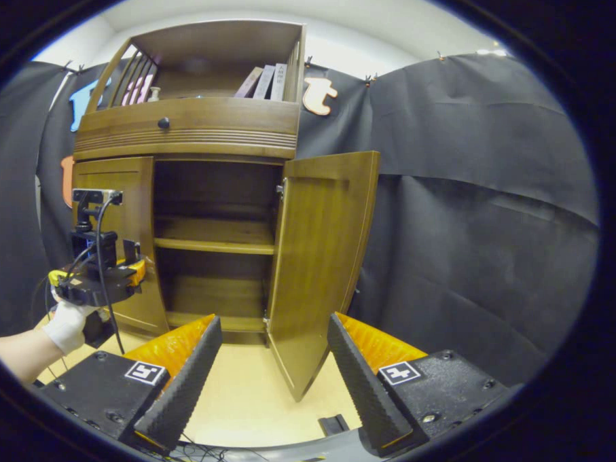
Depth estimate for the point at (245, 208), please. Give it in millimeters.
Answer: 800 mm
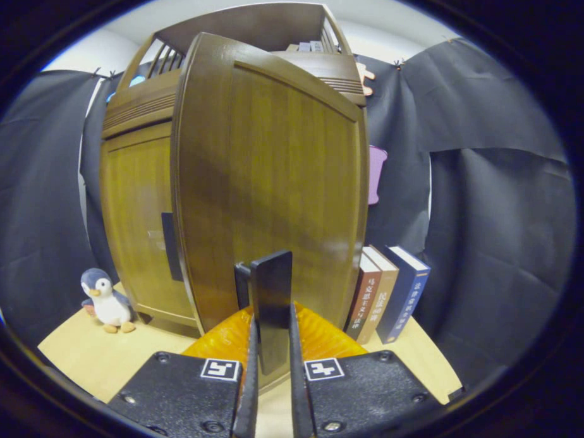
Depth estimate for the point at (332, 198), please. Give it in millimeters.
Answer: 248 mm
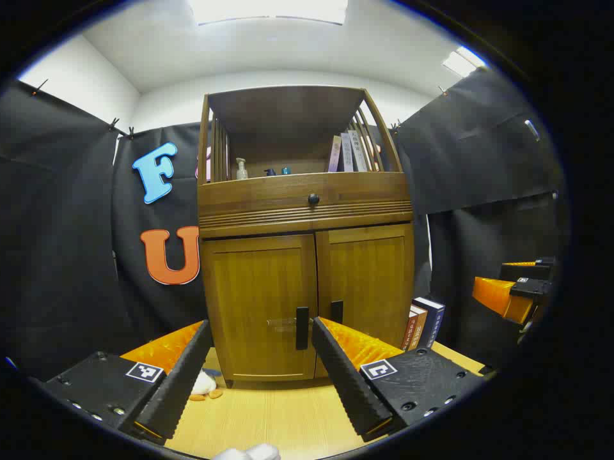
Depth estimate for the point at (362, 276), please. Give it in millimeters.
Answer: 491 mm
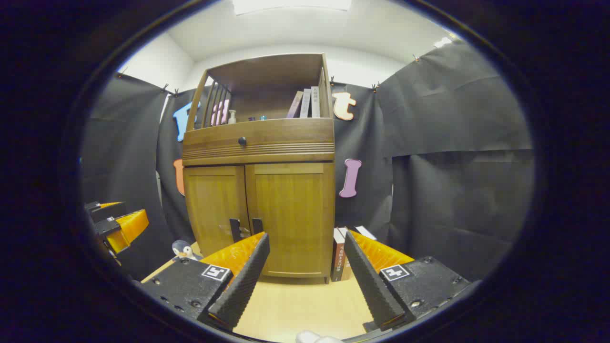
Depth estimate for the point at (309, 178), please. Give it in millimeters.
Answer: 455 mm
